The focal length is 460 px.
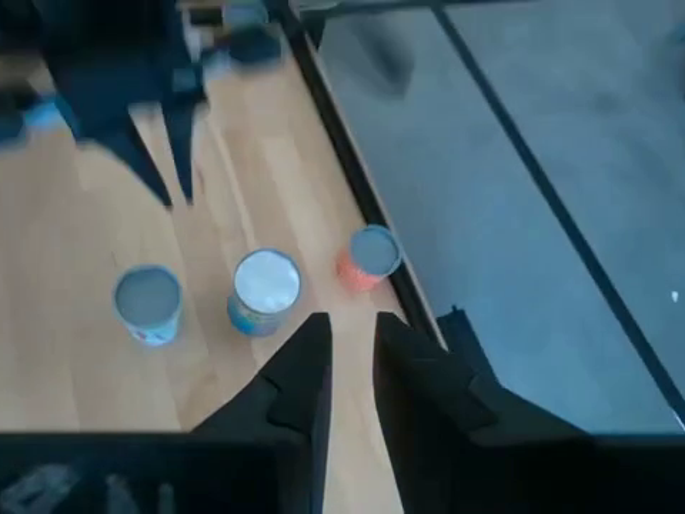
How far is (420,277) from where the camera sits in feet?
5.298

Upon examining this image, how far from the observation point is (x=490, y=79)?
214.1 cm

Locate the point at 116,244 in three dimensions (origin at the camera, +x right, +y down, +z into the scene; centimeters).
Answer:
(-26.4, -1.4, 51.7)

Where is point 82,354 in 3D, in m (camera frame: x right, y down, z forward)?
(-0.275, 0.103, 0.462)

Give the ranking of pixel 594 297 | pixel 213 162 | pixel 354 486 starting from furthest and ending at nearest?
pixel 594 297 > pixel 213 162 > pixel 354 486

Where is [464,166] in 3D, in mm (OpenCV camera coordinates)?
(478, -360, 1881)

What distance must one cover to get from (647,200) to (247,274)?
2.160 m

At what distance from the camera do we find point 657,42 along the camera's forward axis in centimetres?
263.4

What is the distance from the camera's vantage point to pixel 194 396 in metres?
0.480

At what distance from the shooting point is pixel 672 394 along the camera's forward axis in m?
1.715

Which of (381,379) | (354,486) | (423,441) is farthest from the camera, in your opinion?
(354,486)

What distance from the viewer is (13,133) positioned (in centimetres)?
23.1

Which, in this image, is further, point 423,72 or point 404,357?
point 423,72

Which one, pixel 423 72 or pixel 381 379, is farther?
pixel 423 72

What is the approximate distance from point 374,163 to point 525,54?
1.110 metres

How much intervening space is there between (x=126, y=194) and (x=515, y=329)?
56.31 inches

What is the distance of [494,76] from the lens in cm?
216.0

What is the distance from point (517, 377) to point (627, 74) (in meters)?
1.780

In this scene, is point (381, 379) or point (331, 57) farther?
point (331, 57)

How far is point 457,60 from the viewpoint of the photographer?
213.5 centimetres

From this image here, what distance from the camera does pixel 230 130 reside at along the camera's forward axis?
0.621 metres

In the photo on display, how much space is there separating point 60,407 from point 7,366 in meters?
0.070

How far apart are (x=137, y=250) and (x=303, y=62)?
1.257 feet
